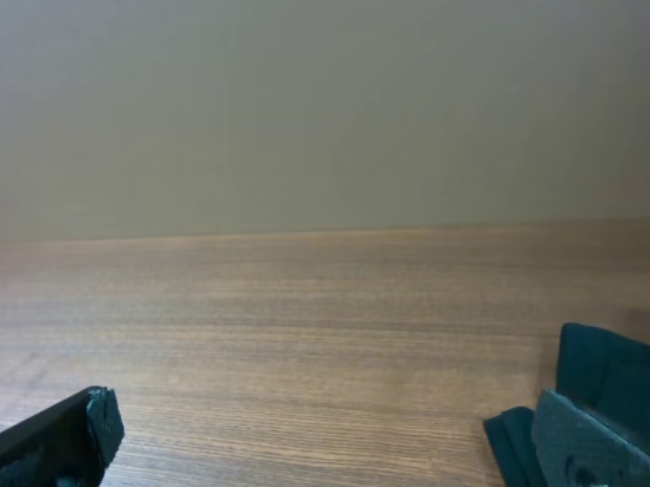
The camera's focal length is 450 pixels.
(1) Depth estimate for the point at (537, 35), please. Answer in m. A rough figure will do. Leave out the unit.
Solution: 0.48
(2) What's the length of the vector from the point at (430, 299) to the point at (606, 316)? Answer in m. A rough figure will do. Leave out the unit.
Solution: 0.15
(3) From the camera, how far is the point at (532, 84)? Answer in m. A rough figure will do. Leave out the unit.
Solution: 0.50
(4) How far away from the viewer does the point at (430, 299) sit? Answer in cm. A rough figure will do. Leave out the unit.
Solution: 46
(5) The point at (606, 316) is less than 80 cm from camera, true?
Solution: Yes
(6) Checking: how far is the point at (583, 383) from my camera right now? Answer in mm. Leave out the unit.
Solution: 306
